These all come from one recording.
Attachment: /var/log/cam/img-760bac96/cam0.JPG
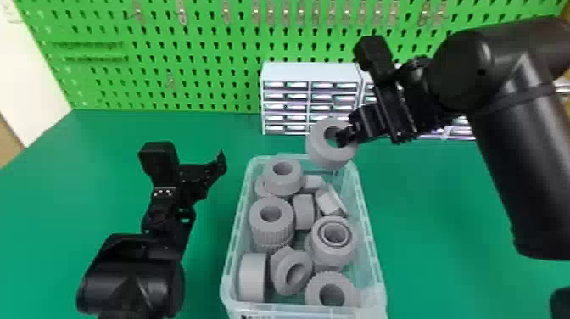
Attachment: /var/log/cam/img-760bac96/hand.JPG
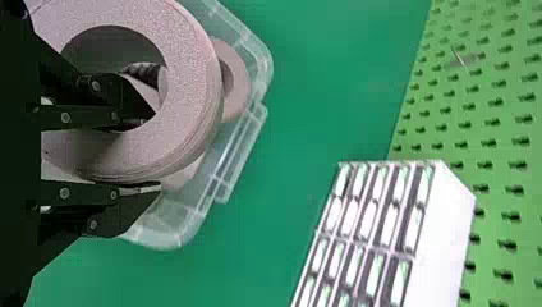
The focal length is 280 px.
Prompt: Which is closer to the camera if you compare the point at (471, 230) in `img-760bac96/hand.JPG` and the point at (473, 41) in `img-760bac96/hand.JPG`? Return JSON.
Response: {"result": "point at (471, 230) in `img-760bac96/hand.JPG`"}

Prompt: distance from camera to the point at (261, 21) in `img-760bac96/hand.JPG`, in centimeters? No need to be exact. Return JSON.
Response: {"result_cm": 54}

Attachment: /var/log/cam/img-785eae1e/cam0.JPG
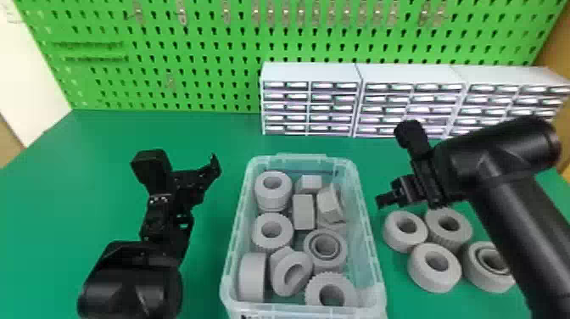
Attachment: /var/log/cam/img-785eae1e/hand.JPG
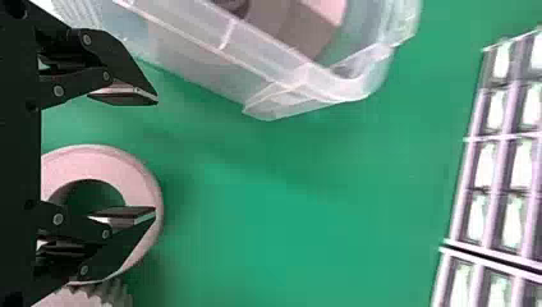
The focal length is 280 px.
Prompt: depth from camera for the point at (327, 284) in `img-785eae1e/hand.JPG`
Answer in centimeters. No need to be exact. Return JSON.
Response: {"result_cm": 33}

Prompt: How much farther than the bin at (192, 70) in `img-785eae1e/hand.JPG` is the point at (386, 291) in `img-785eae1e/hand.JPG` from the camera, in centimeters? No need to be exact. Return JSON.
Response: {"result_cm": 13}

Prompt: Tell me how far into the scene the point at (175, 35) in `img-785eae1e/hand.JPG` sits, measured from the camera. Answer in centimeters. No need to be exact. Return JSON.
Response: {"result_cm": 17}

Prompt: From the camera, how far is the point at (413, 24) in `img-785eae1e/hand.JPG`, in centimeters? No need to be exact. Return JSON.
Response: {"result_cm": 20}

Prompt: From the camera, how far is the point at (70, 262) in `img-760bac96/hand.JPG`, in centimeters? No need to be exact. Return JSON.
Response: {"result_cm": 35}

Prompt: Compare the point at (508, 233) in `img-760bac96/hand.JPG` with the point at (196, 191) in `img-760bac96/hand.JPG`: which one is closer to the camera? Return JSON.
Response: {"result": "point at (196, 191) in `img-760bac96/hand.JPG`"}

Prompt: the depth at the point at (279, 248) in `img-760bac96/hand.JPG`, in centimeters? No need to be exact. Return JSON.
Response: {"result_cm": 53}

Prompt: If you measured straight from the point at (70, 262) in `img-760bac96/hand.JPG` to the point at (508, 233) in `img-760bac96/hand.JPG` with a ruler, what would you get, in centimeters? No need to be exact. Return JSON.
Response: {"result_cm": 67}

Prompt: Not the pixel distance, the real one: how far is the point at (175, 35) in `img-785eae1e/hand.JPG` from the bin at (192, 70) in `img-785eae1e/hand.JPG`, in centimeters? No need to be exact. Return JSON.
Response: {"result_cm": 6}

